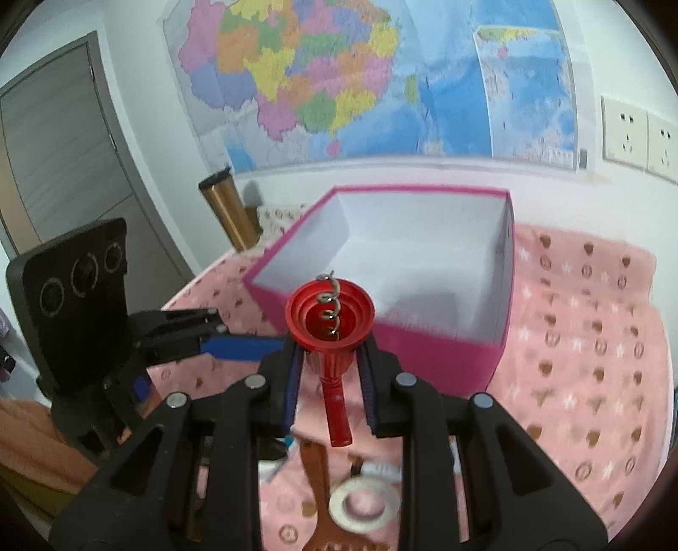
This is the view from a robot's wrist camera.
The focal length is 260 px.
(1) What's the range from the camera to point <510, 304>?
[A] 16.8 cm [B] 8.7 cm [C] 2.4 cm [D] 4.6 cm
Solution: A
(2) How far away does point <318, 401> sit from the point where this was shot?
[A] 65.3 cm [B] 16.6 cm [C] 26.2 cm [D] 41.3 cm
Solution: C
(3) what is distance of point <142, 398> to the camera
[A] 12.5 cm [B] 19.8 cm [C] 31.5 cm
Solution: A
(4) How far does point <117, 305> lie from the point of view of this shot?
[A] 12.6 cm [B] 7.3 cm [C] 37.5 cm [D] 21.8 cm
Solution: A
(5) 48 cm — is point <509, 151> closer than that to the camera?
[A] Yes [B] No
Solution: A
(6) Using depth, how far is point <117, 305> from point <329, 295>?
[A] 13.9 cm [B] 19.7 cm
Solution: A
